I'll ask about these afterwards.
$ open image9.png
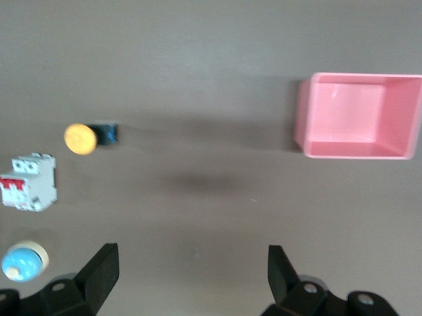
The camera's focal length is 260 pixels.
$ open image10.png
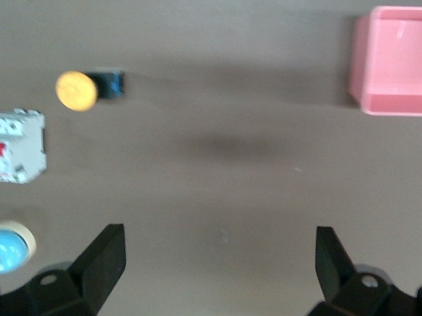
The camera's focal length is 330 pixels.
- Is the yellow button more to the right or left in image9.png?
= left
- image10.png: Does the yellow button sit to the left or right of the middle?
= left
